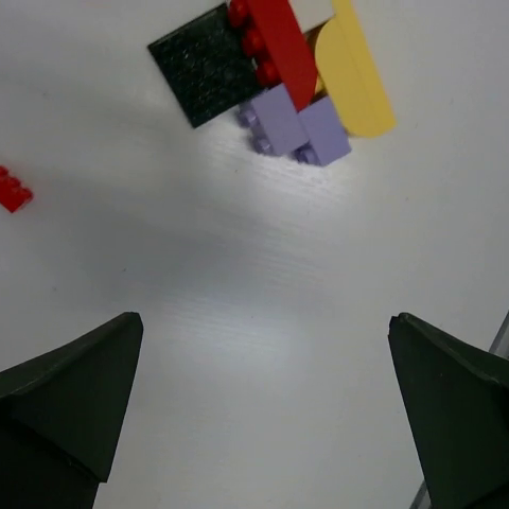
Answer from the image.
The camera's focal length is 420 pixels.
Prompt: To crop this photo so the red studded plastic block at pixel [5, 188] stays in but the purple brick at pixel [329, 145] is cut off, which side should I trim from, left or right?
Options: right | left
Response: right

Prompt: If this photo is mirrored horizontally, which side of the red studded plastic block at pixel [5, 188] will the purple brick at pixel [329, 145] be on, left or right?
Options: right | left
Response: left

